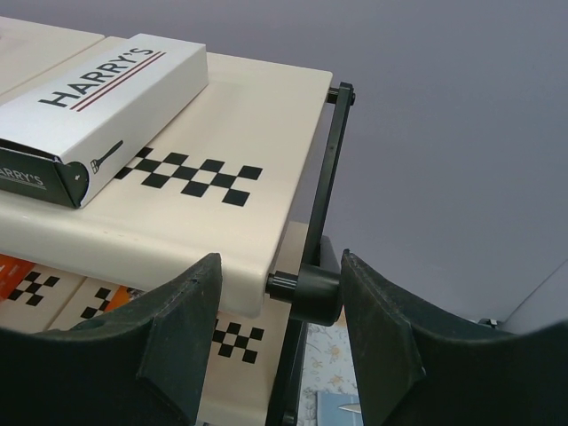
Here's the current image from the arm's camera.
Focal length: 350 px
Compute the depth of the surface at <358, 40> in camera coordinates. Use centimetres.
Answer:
36.3 centimetres
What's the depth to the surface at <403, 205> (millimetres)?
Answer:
501 millimetres
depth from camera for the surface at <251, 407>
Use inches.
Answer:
11.9 inches
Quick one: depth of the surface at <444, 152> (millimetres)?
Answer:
436 millimetres
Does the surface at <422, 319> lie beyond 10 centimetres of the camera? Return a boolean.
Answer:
false
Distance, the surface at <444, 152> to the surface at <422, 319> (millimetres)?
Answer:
409 millimetres
